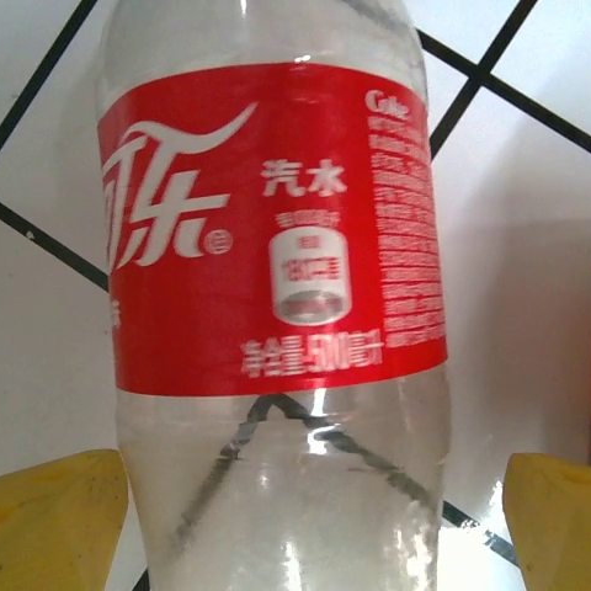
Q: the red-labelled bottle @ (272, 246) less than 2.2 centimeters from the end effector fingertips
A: nope
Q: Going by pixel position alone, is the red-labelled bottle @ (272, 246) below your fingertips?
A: nope
